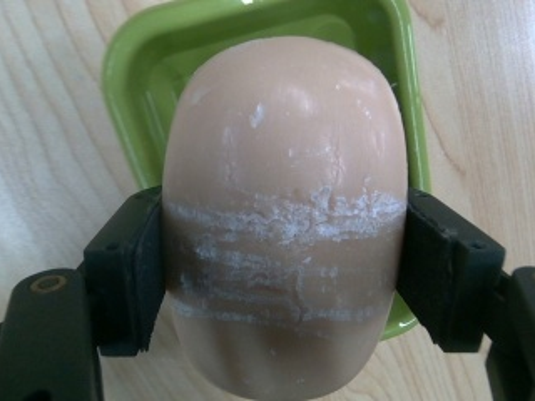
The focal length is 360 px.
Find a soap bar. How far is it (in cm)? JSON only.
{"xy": [285, 182], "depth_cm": 7.1}
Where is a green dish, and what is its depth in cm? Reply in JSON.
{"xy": [164, 42], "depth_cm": 10.6}
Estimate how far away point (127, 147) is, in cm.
10.7
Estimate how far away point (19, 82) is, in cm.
12.8
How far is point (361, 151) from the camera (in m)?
0.073
